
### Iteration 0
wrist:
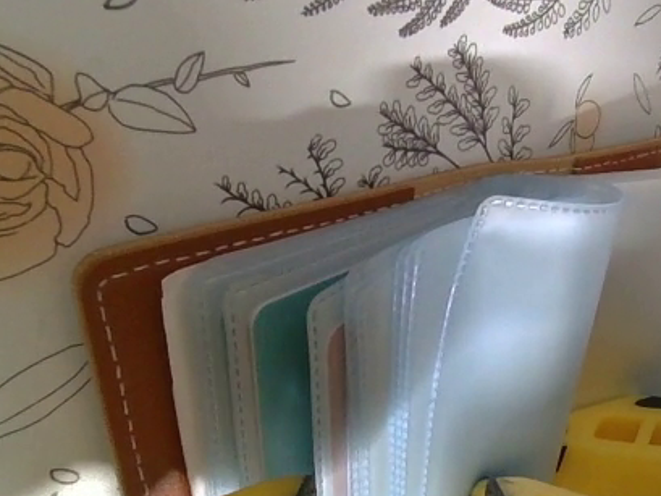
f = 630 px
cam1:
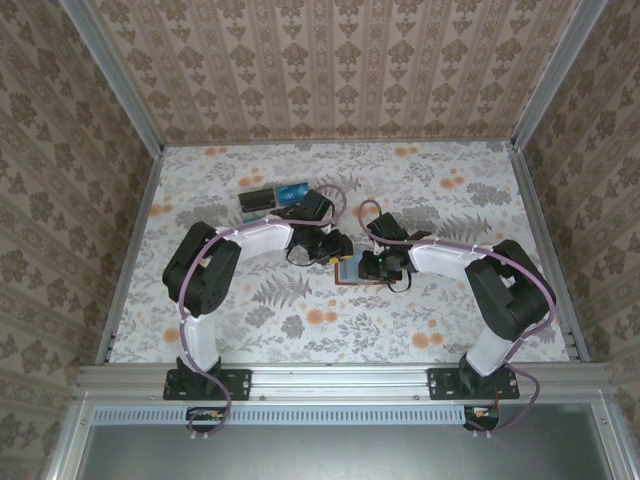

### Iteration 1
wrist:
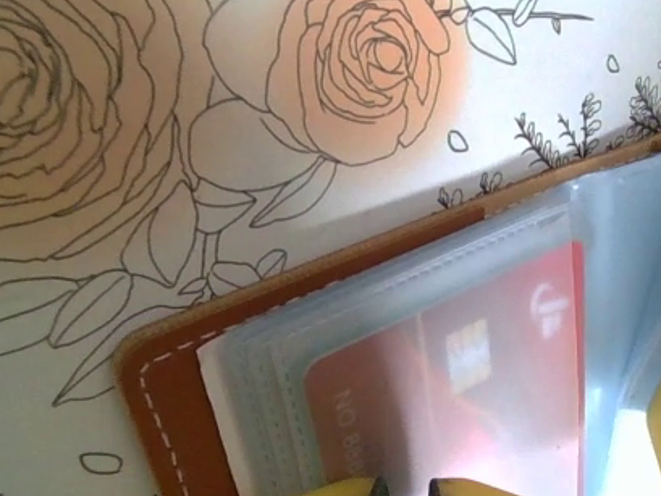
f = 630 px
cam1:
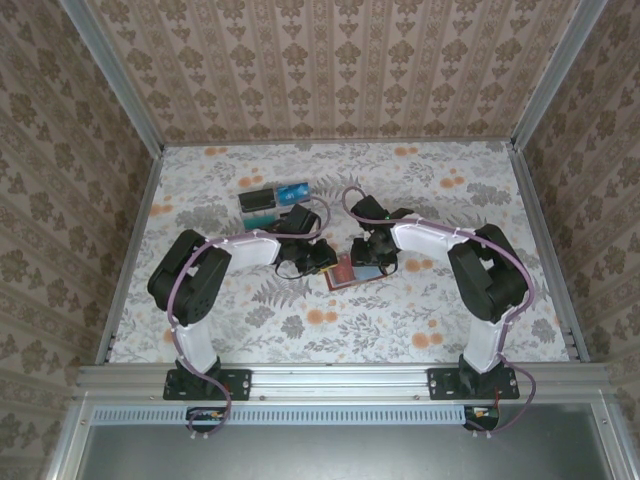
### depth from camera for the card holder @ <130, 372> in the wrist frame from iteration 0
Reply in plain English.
The camera is 3.8 inches from the card holder @ <130, 372> in the wrist frame from iteration 0.

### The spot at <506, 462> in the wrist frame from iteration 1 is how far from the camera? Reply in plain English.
It's roughly 4.1 inches from the lens.

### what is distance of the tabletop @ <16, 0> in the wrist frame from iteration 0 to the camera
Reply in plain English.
About 3.1 inches.

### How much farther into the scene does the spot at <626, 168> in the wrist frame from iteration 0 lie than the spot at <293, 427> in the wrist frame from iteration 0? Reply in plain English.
Looks like 2.2 inches.

